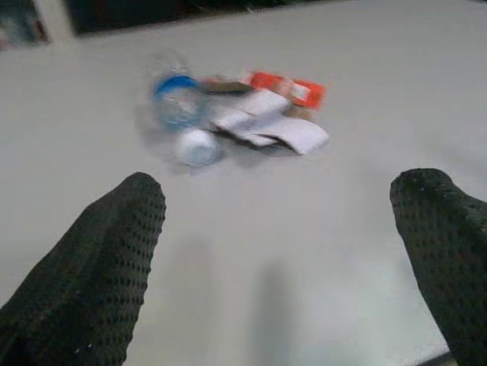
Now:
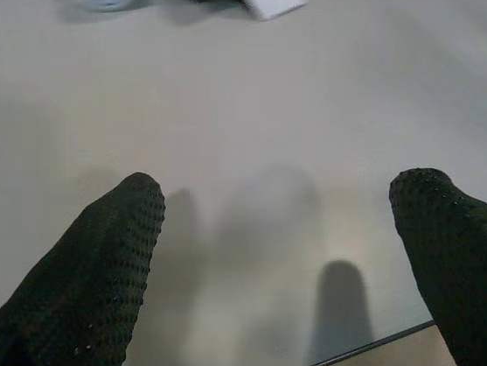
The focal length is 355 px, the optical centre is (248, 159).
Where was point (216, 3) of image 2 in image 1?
[269, 149]
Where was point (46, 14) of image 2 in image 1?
[167, 172]
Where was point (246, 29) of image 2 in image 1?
[292, 163]
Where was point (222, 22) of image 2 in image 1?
[275, 161]
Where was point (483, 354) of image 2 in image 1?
on the gripper
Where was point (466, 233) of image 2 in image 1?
on the gripper
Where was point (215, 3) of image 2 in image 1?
[269, 149]
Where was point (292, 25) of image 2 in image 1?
[321, 156]
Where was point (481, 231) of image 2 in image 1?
on the gripper
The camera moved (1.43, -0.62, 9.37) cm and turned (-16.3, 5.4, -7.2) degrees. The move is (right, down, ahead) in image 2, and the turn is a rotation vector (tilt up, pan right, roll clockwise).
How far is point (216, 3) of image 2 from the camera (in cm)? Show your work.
In image 1: (269, 149)
Lens distortion: small
With the camera's turn undone = (269, 149) rotated by (16.3, -5.4, 7.2) degrees = (243, 45)
Parallax in y = 45 - 3 = 42 px
Pixels from centre = 45 - 159 = -114 px
Depth = (focal length * move down - pixels from centre * move ahead) / parallax = (355 * (-0.62) - (-114) * 9.37) / 42 = (-220.1 - (-1068.18)) / 42 = 848.08 / 42 = 20.2 cm
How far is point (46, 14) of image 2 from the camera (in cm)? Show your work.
In image 1: (167, 172)
Lens distortion: small
With the camera's turn undone = (167, 172) rotated by (16.3, -5.4, 7.2) degrees = (133, 55)
Parallax in x = 133 - 46 = 87 px
Pixels from centre = 133 - 248 = -115 px
Depth = (focal length * move right - pixels from centre * move ahead) / parallax = (355 * 1.43 - (-115) * 9.37) / 87 = (507.65 - (-1077.55)) / 87 = 1585.2 / 87 = 18.2 cm
